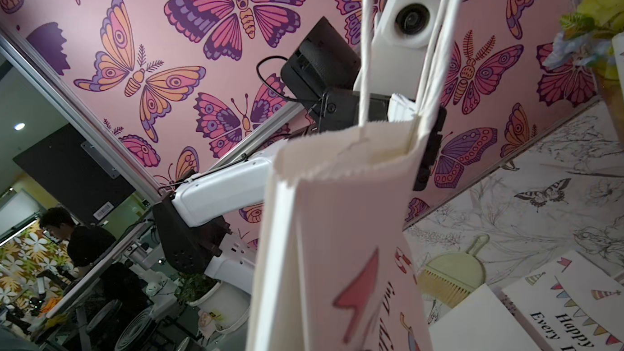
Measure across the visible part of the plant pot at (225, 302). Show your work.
Real span ≈ 12.9 cm
Edge pixels: (208, 292), (241, 318)
Span in pixels = √((241 - 208)² + (318 - 292)²) = 42 px
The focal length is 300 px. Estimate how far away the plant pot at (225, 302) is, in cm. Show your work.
Depth = focal length × real span / span in pixels = 300 × 12.9 / 42 = 92.1 cm
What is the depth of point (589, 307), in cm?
41.0
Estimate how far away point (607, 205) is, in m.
0.49
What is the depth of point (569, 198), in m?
0.55
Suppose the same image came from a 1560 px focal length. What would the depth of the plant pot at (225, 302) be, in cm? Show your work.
Depth = focal length × real span / span in pixels = 1560 × 12.9 / 42 = 479.1 cm
